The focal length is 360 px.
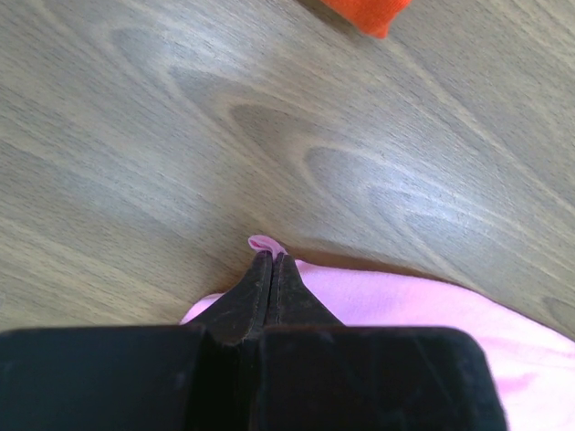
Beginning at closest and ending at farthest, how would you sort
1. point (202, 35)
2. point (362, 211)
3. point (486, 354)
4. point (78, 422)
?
point (78, 422) → point (202, 35) → point (362, 211) → point (486, 354)

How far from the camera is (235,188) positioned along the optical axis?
0.16m

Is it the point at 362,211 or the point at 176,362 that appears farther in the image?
the point at 362,211

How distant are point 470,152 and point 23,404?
0.566 ft

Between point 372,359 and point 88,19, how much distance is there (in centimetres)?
15.5

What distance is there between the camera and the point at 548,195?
0.556 feet

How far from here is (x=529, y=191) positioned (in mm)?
168

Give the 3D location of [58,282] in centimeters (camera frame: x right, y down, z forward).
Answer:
(-10.5, 3.1, 16.2)

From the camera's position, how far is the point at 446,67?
148mm

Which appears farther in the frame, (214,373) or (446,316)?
(446,316)

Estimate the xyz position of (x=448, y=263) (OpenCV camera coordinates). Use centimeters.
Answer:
(8.0, 2.4, 17.6)

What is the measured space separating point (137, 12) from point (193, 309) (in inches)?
4.98

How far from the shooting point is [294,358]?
1.26 inches

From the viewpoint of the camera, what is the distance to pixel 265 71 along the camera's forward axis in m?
0.14

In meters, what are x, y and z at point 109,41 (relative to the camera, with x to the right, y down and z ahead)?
(-0.067, -0.066, 0.135)

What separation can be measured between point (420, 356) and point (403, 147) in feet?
0.45

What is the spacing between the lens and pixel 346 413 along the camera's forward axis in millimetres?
29

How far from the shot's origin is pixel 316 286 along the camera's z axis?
0.17m

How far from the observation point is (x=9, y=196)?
0.15 meters

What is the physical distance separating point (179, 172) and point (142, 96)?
3.3cm

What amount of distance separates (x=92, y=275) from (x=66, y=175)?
1.82 inches

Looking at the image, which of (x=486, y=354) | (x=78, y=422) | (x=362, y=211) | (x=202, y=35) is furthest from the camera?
(x=486, y=354)

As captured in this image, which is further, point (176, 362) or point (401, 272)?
point (401, 272)
